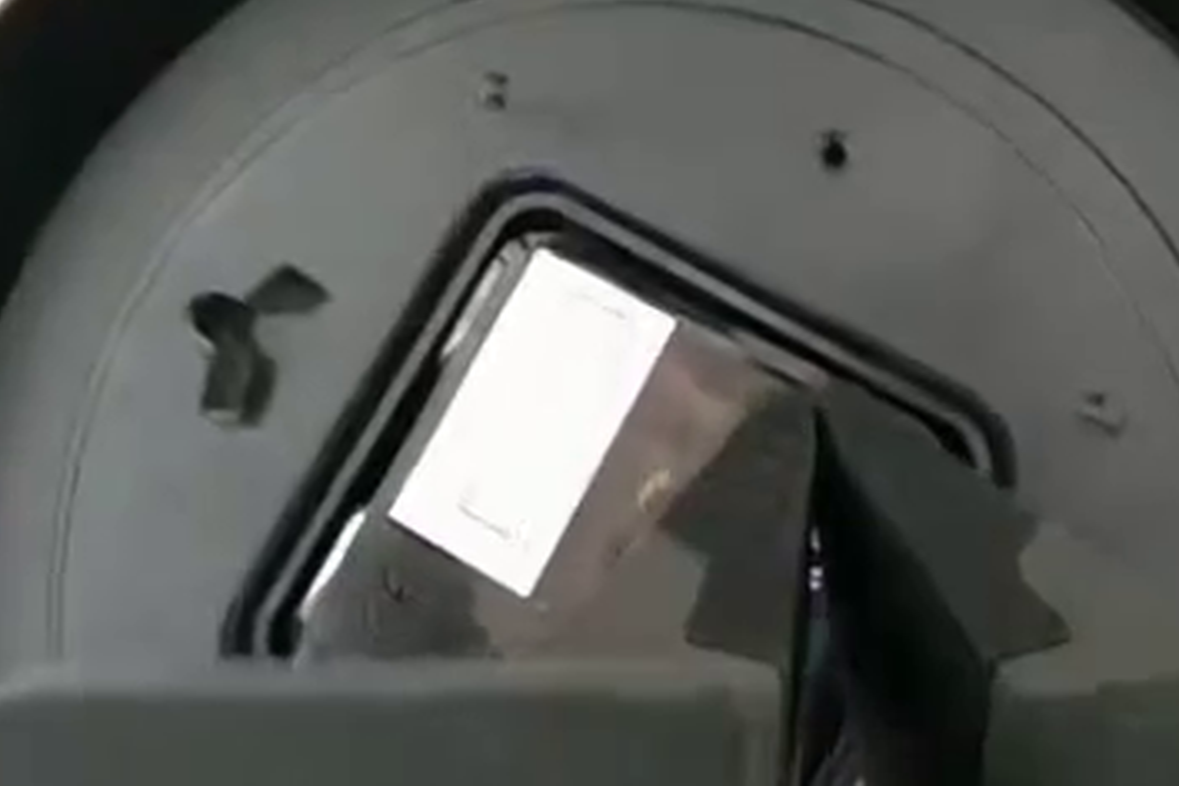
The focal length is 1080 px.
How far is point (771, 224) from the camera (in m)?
0.13
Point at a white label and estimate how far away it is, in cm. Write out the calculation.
Position in the image: (531, 437)
Endpoints: (457, 557), (608, 283)
Span in pixels = √((608 - 457)² + (557 - 283)²) = 313 px
Actual span ≈ 3.6 cm
Depth = focal length · actual span / span in pixels = 1080 · 3.6 / 313 = 12.4 cm
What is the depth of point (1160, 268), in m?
0.13
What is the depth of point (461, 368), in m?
0.13
